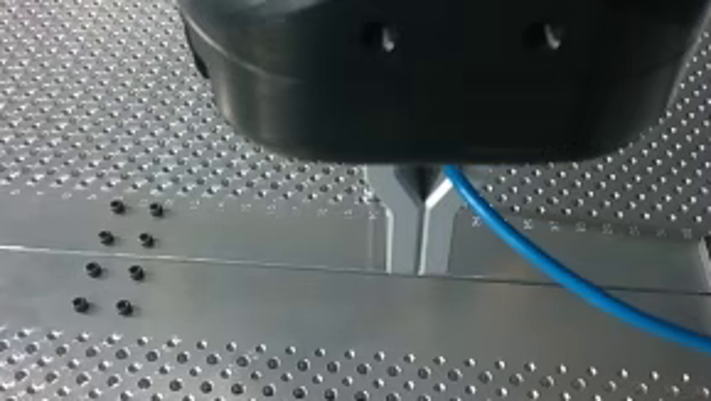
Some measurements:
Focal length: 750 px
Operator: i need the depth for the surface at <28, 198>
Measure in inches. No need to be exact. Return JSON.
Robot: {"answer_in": 23}
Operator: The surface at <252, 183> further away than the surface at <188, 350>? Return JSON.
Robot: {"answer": true}
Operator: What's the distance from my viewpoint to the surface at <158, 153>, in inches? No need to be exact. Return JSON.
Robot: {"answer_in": 24}
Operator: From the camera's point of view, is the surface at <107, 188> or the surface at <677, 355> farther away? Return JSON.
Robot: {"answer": "surface at <107, 188>"}
